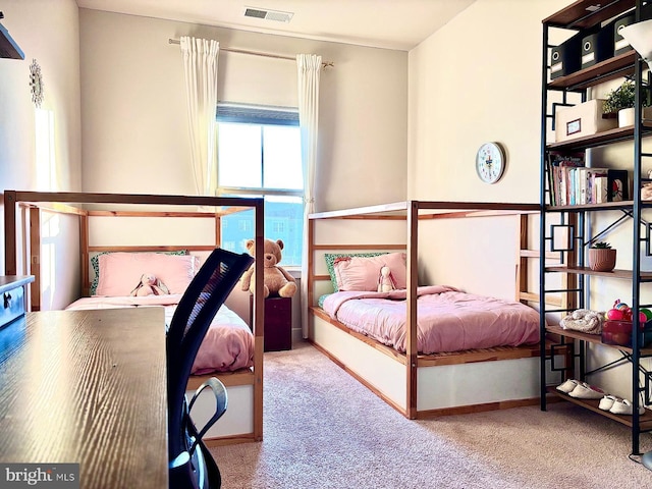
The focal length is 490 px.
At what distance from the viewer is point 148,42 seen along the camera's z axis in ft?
13.1

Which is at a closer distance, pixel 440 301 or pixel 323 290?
pixel 440 301

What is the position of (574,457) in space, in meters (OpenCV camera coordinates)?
(1.08, 0.93, 2.13)

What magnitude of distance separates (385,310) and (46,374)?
243cm

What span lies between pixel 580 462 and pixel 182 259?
299 centimetres

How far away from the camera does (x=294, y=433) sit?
2.40 m

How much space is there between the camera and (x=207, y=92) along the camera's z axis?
407cm

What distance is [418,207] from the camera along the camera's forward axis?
2549 millimetres

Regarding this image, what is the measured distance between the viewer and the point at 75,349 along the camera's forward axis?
3.09 ft

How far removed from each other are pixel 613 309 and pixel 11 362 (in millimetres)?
2456

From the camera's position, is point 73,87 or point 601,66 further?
point 73,87

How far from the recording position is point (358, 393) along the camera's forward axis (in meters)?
2.99

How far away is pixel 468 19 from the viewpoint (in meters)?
3.81

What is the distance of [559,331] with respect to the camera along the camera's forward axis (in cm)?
262

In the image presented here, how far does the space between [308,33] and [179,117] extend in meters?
1.34

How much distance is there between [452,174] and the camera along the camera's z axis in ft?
13.3

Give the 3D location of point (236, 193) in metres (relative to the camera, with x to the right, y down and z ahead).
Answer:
(-0.78, -0.45, 4.30)

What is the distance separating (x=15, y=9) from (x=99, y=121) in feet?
5.43

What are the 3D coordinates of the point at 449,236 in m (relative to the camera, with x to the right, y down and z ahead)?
(1.04, -0.06, 4.13)

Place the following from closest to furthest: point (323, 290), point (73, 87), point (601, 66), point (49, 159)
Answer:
point (601, 66) < point (49, 159) < point (73, 87) < point (323, 290)

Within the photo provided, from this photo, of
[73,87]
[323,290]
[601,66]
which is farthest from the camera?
[323,290]

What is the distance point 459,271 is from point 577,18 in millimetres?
1980

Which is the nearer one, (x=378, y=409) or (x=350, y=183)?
(x=378, y=409)
